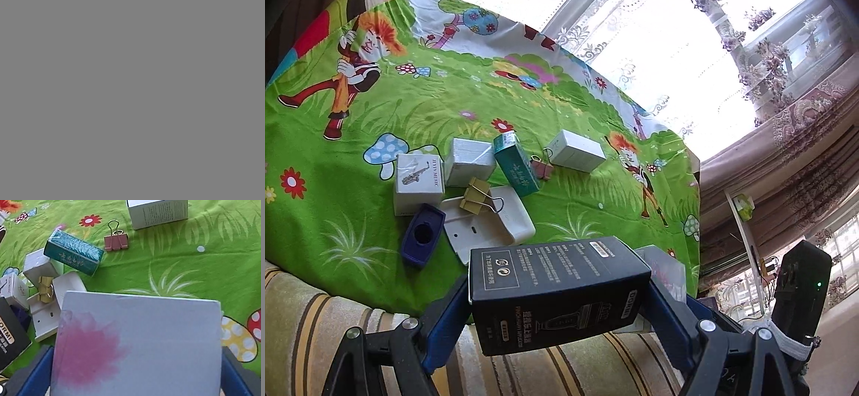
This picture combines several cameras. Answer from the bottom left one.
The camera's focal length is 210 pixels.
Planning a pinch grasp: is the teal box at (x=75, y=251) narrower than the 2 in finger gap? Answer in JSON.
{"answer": true}
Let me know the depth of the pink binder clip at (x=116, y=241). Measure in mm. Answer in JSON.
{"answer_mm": 285}
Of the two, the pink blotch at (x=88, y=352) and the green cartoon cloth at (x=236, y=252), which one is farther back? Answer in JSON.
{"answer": "green cartoon cloth"}
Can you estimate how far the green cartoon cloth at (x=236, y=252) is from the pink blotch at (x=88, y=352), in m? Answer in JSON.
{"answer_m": 0.228}
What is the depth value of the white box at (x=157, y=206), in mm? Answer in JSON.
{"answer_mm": 271}
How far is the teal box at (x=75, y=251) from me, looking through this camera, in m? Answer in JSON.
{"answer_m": 0.240}
